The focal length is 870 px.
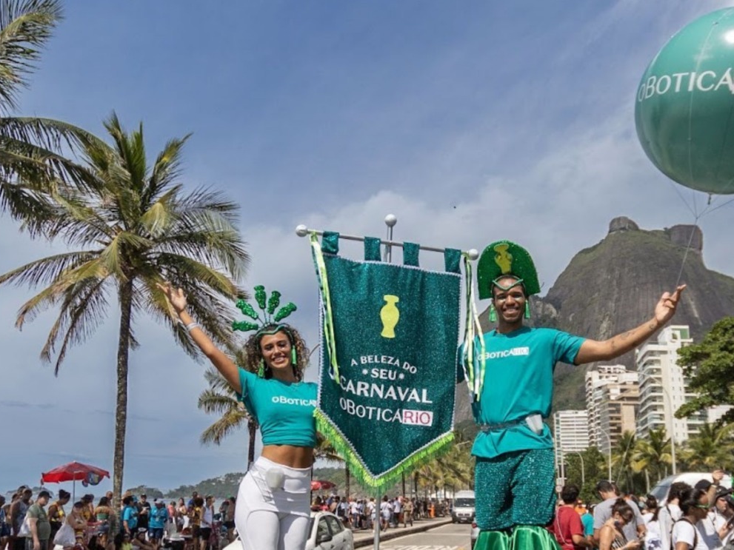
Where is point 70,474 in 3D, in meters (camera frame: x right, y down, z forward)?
(-8.27, 5.59, 24.64)

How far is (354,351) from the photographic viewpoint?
5.26 meters

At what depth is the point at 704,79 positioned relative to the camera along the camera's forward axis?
645 centimetres

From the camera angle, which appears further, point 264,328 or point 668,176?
point 668,176

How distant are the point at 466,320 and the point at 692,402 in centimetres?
3813

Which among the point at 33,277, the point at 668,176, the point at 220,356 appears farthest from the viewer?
the point at 33,277

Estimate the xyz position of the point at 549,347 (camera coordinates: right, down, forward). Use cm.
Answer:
(91, 36, 433)

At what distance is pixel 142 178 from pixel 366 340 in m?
14.7

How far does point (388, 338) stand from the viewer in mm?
5334

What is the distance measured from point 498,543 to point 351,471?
4.79 feet

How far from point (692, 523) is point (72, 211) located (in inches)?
516

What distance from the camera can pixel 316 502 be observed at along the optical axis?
28.9m

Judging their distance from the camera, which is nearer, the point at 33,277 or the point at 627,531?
the point at 627,531

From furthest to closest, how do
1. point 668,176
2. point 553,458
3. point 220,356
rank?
point 668,176
point 220,356
point 553,458

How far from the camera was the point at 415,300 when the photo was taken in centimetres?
545

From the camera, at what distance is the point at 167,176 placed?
19.4 metres

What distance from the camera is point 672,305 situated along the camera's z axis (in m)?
4.23

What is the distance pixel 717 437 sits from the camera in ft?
160

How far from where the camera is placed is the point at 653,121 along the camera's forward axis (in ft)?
22.4

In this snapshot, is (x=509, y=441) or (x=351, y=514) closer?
(x=509, y=441)

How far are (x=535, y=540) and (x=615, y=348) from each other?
0.97 meters

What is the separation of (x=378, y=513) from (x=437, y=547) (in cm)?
2049

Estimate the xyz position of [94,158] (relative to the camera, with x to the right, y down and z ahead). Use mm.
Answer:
(-5685, -2441, 18388)
